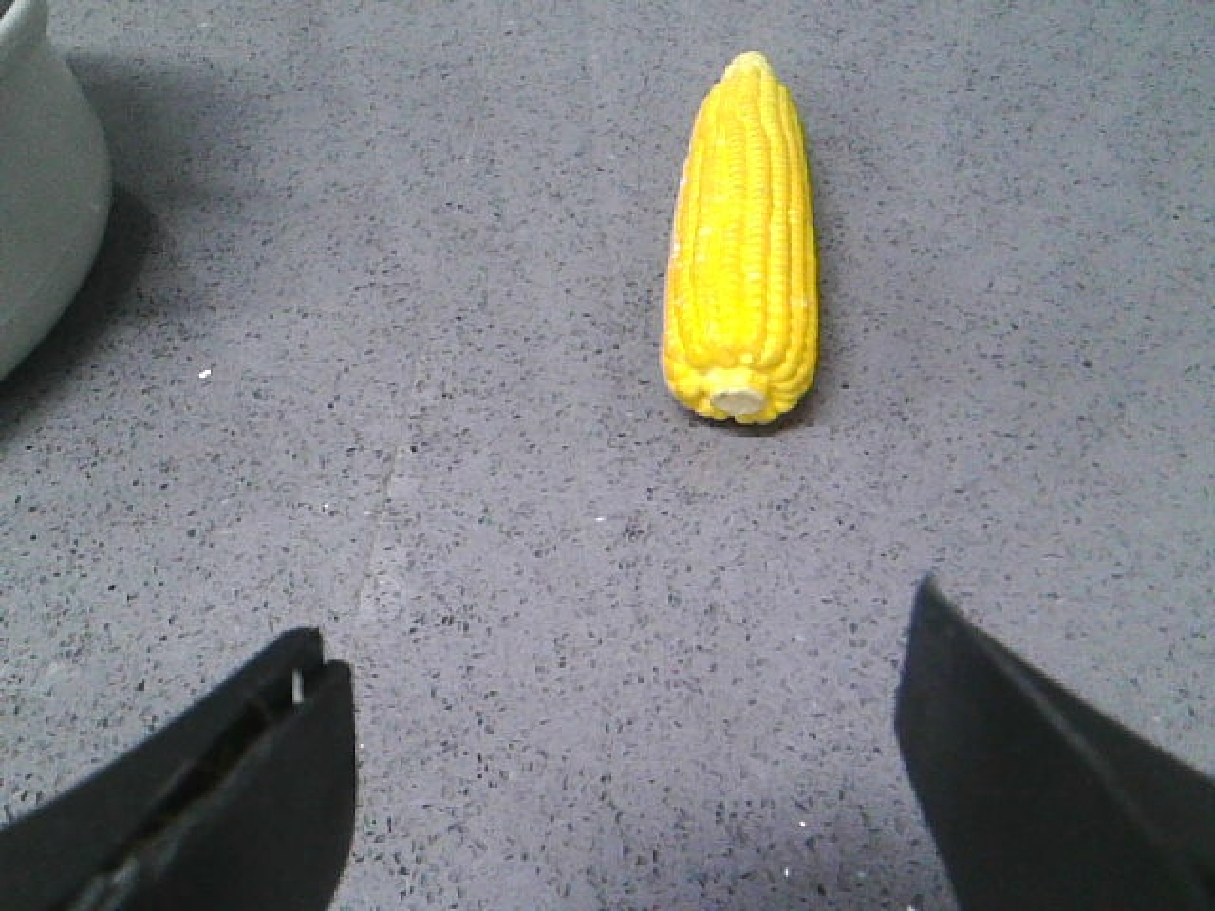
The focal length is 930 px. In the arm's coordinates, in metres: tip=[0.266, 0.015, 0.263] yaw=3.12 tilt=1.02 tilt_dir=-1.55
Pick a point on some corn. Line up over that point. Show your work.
Corn: at (745, 236)
Going straight down, the gripper lands: below the image
Error right in the image: about 0.037 m
Error up in the image: about 0.197 m
Image right, in the arm's axes = (cos(yaw), sin(yaw)) = (cos(3.12), sin(3.12)) = (-1.000, 0.022)
Image up, in the arm's axes = (-sin(yaw), cos(yaw)) = (-0.022, -1.000)
Move = error right * image right + error up * image up = 0.037 * (-1.000, 0.022) + 0.197 * (-0.022, -1.000) = (-0.041, -0.196) m
New position = tip + move = (0.266, 0.015) + (-0.041, -0.196) = (0.225, -0.181) m
Distance to move = sqrt((-0.041)^2 + (-0.196)^2) = 0.200 m
Lined up before moving (within 0.02 m)? 0.200 >= 0.02, so no
